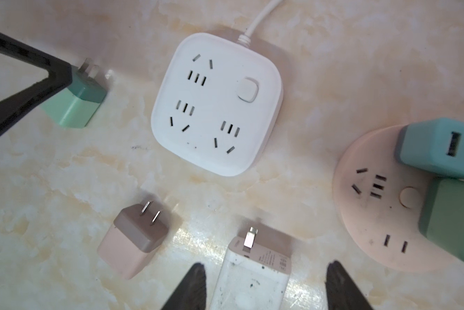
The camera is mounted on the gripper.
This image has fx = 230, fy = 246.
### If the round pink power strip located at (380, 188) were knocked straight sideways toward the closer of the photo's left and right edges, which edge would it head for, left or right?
right

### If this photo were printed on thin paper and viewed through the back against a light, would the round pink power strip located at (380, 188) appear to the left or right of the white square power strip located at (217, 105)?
left

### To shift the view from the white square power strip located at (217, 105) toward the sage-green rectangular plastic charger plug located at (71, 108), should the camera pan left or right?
left

